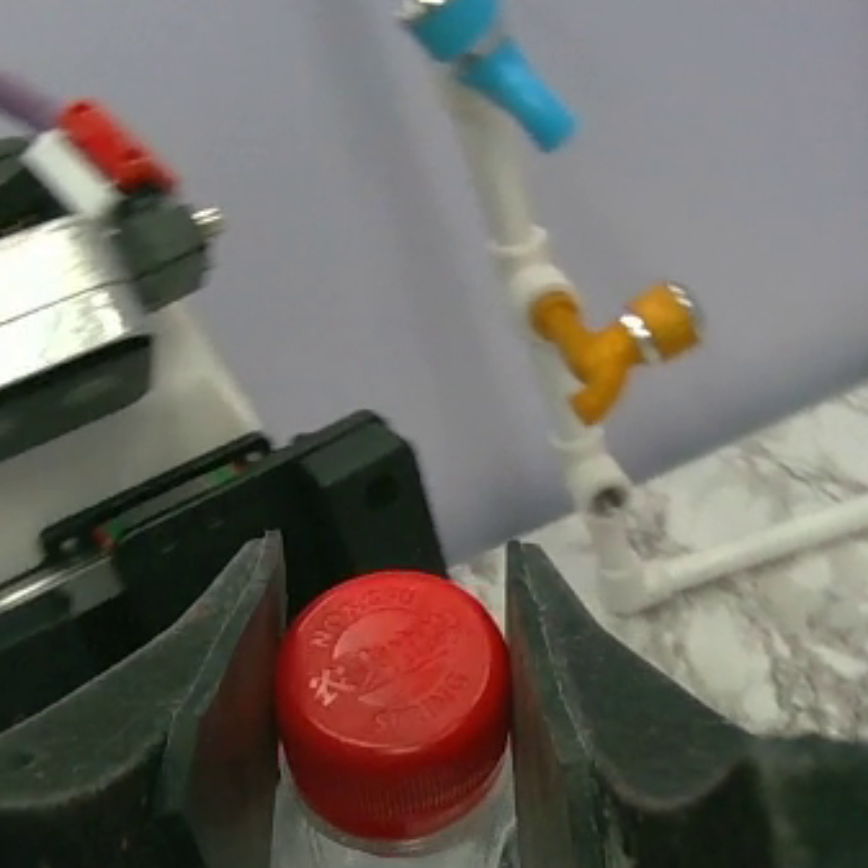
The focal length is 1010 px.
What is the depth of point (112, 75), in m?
0.631
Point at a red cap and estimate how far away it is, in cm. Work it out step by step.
Location: (392, 670)
Endpoints: (392, 573), (392, 840)
Span in pixels = 840 - 573 = 267 px
Actual span ≈ 3.2 cm
Depth = focal length · actual span / span in pixels = 1010 · 3.2 / 267 = 12.1 cm
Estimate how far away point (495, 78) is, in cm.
41.7
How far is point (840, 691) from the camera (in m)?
0.665
